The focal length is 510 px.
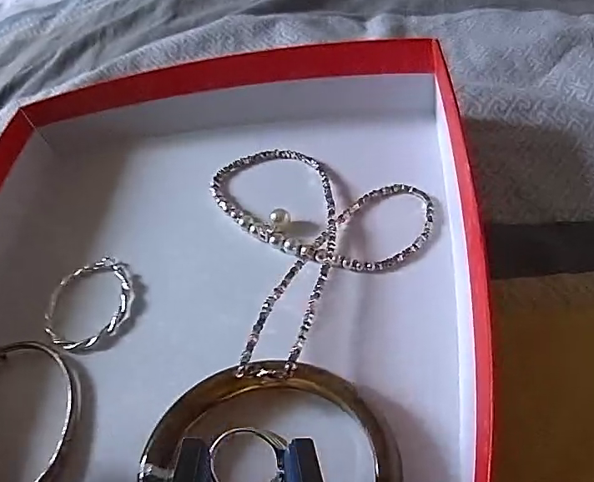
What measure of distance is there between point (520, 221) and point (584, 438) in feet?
0.269

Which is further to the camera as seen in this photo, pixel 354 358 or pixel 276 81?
pixel 276 81

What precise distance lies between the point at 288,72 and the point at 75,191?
11.8cm

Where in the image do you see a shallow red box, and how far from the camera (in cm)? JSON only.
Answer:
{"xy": [472, 287], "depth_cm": 13.0}

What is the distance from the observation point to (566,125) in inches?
8.07

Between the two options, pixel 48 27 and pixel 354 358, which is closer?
pixel 354 358

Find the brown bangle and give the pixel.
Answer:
[368, 420]

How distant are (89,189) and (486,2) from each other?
0.269m

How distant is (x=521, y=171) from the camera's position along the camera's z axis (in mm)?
193

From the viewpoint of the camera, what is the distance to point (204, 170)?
226mm

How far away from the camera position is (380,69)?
0.207 metres

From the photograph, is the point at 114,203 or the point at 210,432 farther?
the point at 114,203

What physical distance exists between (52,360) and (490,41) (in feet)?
0.886

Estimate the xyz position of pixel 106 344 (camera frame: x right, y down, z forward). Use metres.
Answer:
(-0.070, 0.037, 0.177)

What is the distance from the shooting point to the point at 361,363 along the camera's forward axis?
0.507ft

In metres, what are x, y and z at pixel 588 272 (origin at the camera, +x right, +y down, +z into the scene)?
(0.100, 0.007, 0.157)

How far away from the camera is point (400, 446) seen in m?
0.134

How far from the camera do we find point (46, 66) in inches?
14.31

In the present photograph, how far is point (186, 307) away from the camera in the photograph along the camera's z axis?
0.181 m

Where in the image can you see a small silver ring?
(246, 463)
